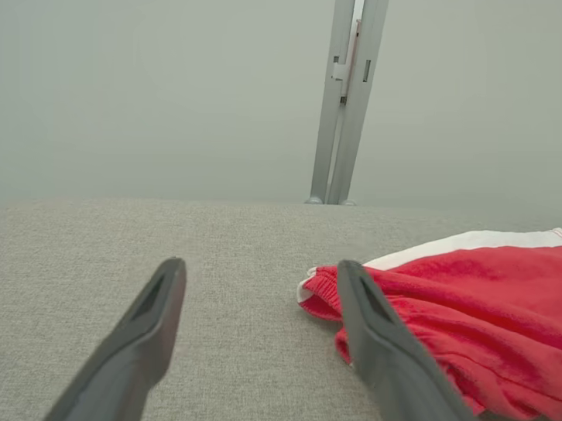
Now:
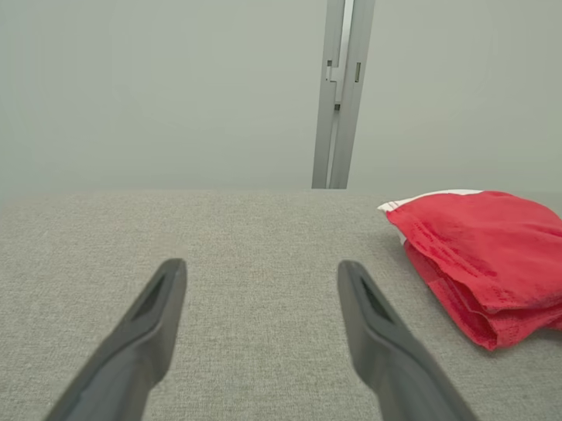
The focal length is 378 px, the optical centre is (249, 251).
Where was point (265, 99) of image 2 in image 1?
[263, 96]
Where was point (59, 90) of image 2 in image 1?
[35, 78]
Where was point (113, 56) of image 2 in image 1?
[95, 41]
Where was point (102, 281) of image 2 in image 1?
[52, 331]
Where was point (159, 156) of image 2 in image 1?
[145, 154]
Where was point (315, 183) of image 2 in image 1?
[314, 190]
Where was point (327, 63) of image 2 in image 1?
[334, 59]
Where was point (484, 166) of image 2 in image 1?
[496, 178]
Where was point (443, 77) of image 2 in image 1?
[458, 81]
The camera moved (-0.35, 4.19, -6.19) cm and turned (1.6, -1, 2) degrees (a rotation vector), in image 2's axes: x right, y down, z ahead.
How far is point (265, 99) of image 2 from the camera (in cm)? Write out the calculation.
Same point in image 1: (263, 96)
Lens distortion: small
With the camera's turn undone = (263, 96) rotated by (-1.6, 1, -2) degrees = (264, 108)
Shift in y = 108 - 99 = 9 px, too small to triangulate
Estimated depth: about 74.8 cm
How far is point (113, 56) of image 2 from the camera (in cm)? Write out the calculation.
Same point in image 1: (95, 41)
Lens distortion: small
With the camera's turn undone = (95, 41) rotated by (-1.6, 1, -2) degrees = (98, 61)
Shift in x = 98 - 113 = -15 px
Pixels from centre = 98 - 249 = -151 px
Depth = (focal length * move right - pixels from centre * move ahead) / shift = (378 * (-0.35) - (-151) * (-6.19)) / (-15) = (-132.3 - 934.69) / (-15) = -1066.99 / (-15) = 71.1 cm
